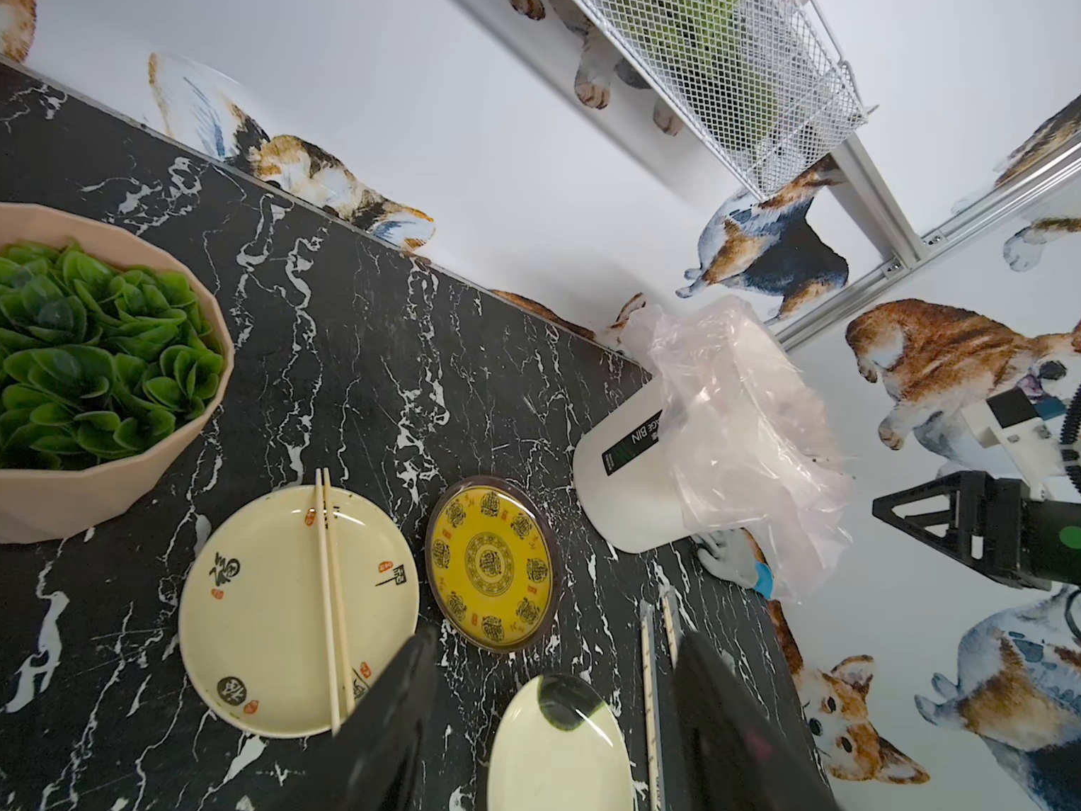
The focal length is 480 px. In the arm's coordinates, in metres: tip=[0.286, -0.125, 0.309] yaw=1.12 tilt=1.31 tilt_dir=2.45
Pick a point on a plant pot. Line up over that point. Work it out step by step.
Plant pot: at (15, 507)
Going straight down, the gripper lands at: (199, 787)
Gap right in the picture ≈ -0.124 m
Gap up in the picture ≈ 0.077 m
Picture right, in the arm's axes = (cos(yaw), sin(yaw)) = (cos(1.12), sin(1.12)) = (0.436, 0.900)
Picture up, in the arm's axes = (-sin(yaw), cos(yaw)) = (-0.900, 0.436)
Move = gap right × picture right + gap up × picture up = -0.124 × (0.436, 0.900) + 0.077 × (-0.900, 0.436) = (-0.123, -0.078) m
New position = tip + move = (0.286, -0.125) + (-0.123, -0.078) = (0.163, -0.203) m
Distance to move = √((-0.123)² + (-0.078)²) = 0.146 m
Lined up already (within 0.02 m)? 0.146 ≥ 0.02, so no
